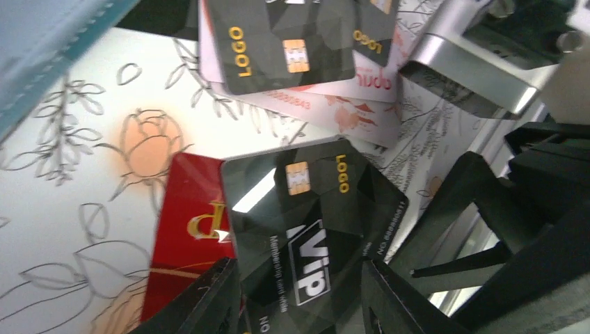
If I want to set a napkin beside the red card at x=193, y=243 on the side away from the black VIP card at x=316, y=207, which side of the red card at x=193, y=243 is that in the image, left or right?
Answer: left
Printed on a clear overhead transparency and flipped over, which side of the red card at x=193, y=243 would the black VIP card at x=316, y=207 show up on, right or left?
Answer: left
